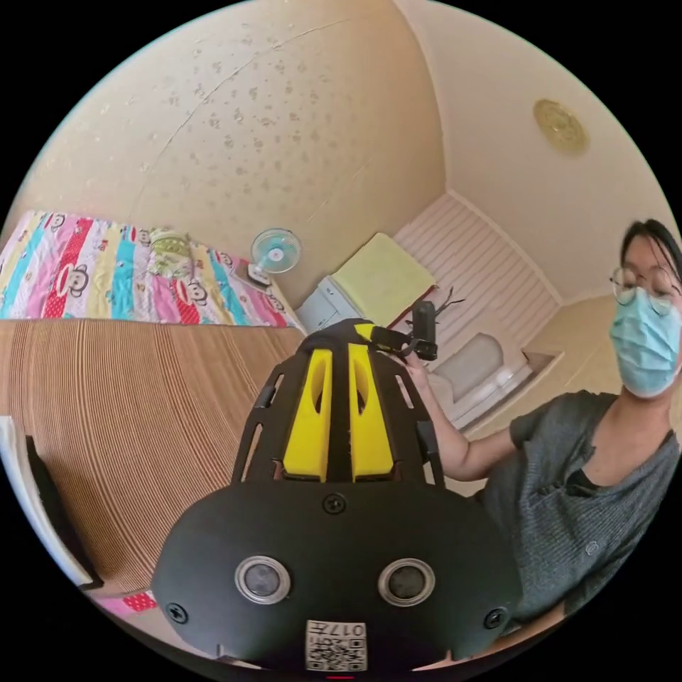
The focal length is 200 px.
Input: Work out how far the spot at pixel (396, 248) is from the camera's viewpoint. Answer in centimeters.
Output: approximately 225.6 cm
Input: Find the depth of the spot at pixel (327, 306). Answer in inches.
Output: approximately 96.0 in
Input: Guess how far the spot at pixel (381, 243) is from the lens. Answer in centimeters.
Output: approximately 230.2 cm
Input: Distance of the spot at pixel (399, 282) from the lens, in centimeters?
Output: approximately 226.9 cm
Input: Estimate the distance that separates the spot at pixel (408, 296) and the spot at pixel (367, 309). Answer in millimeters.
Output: approximately 516 mm
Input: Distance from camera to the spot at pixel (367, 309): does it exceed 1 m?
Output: yes
